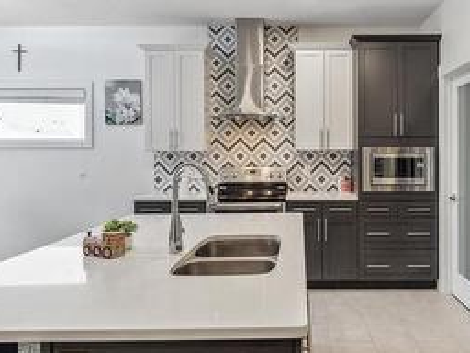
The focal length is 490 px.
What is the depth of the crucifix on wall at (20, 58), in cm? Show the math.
Endpoints: (15, 45), (22, 71)
Physical size ≈ 29.4 cm
Apparent size = √((22 − 15)² + (71 − 45)²) = 27 px
Distance from the camera = focal length × physical size / apparent size = 490 × 29.4 / 27 = 533.6 cm
